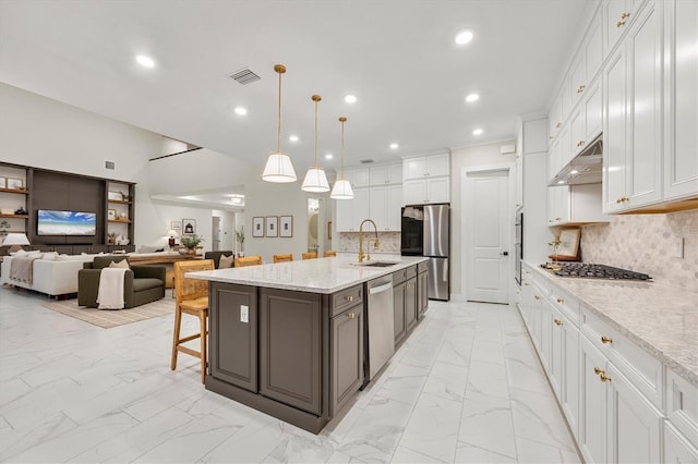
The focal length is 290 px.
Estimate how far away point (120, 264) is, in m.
4.953
